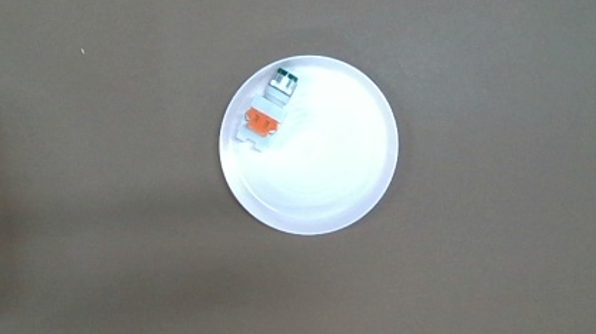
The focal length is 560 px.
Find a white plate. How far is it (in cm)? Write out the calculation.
Location: (326, 169)
Opposite edges: (245, 208), (372, 82)
Size in the image = √((372 - 245)² + (208 - 82)²) = 179 px
Actual size ≈ 18.4 cm
Distance = focal length × actual size / size in the image = 560 × 18.4 / 179 = 57.6 cm
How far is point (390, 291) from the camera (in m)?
0.606
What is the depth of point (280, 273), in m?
0.607
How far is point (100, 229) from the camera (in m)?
0.605
